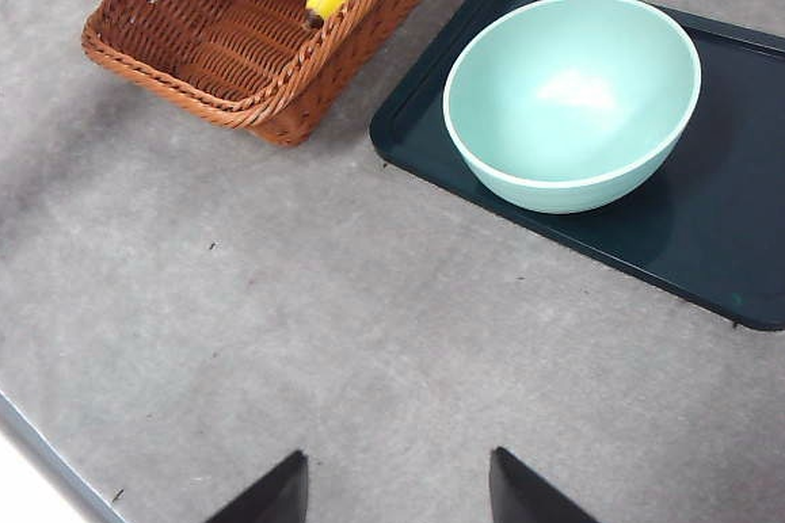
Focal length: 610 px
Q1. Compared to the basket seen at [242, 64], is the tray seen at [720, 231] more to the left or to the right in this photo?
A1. right

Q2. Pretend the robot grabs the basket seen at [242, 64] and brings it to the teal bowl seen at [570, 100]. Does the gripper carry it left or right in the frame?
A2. right

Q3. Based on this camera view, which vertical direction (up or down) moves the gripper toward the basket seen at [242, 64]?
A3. up

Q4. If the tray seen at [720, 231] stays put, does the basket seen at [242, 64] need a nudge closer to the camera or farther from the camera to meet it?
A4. closer

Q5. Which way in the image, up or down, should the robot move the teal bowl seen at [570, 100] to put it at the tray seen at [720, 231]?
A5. down

